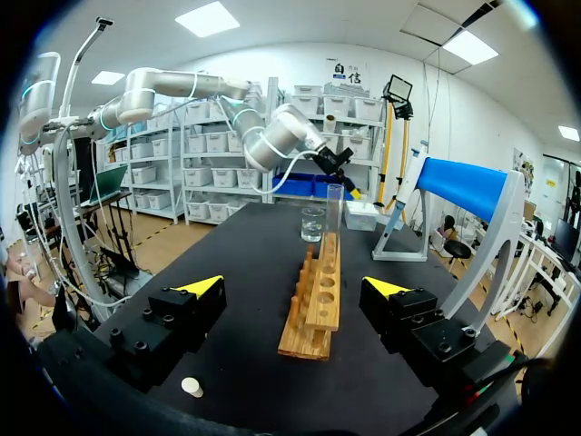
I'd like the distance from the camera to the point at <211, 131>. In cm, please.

Maybe 239.1 cm.

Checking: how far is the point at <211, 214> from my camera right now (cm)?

223.7 cm or so.

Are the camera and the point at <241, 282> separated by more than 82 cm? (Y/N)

N

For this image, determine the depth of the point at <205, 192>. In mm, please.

Close to 2616 mm.

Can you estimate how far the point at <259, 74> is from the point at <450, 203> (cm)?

It's about 331.3 cm.

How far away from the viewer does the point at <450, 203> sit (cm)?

Maybe 214.3 cm.

